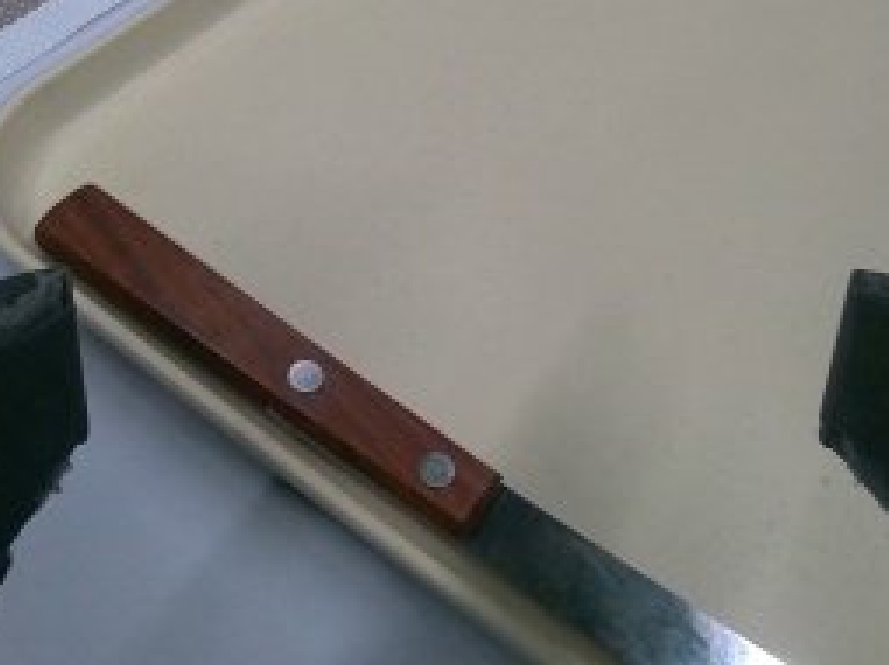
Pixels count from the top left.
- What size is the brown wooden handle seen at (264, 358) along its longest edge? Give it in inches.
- 3.8 in.
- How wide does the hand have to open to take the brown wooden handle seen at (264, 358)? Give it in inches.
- 0.5 in.
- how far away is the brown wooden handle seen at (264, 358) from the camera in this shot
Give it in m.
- 0.135 m.
